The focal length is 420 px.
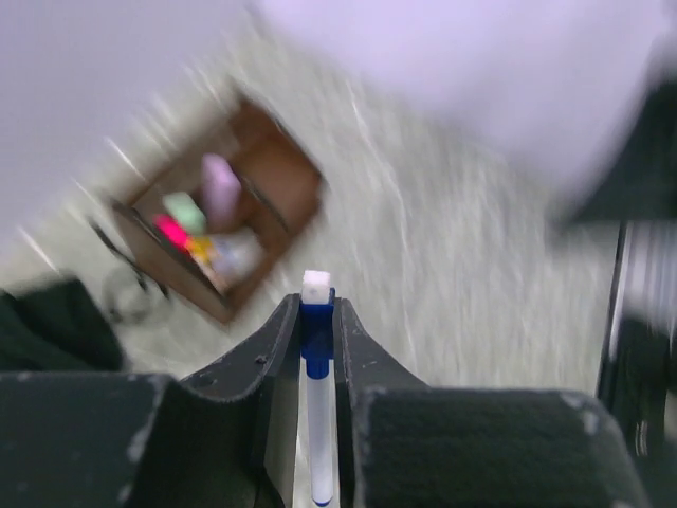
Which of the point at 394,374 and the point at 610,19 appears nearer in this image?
the point at 394,374

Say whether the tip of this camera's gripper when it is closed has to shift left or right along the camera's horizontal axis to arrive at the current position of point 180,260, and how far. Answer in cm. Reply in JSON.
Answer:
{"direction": "left", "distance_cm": 13.5}

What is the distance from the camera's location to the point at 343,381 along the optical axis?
0.249ft

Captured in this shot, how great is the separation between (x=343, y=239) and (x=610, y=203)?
33.3 cm

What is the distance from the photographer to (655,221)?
10.32 inches

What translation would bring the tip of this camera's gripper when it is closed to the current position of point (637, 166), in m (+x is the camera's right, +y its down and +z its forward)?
(0.188, -0.072, 0.099)

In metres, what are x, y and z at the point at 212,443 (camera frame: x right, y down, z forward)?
(-0.014, 0.021, 0.046)

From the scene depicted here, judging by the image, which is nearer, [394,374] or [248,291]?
[394,374]

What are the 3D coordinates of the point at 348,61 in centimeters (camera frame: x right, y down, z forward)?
(1.9, -33.1, 70.1)

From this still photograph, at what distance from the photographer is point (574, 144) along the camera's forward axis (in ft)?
2.089

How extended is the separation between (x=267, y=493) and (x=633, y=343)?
64.4 cm

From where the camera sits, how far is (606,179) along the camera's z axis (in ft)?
0.857

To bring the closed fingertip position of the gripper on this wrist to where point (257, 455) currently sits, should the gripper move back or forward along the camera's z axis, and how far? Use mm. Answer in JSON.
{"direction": "back", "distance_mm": 91}

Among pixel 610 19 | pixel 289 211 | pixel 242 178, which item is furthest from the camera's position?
pixel 610 19

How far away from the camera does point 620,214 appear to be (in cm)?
26.1

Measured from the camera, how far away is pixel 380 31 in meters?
0.634

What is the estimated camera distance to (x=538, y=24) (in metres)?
0.532

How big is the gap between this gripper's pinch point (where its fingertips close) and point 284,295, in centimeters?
35.5

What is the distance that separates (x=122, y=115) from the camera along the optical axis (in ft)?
1.741

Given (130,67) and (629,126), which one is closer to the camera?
(629,126)

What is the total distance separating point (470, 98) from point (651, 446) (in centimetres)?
53.6

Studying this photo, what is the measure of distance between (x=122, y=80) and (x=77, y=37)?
86 millimetres

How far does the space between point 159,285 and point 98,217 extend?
11.6 centimetres

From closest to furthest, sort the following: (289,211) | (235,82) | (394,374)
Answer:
1. (394,374)
2. (289,211)
3. (235,82)

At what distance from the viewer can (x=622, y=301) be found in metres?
0.598

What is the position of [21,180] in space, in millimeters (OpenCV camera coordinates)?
(-337, -81, 437)

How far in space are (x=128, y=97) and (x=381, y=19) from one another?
38.0cm
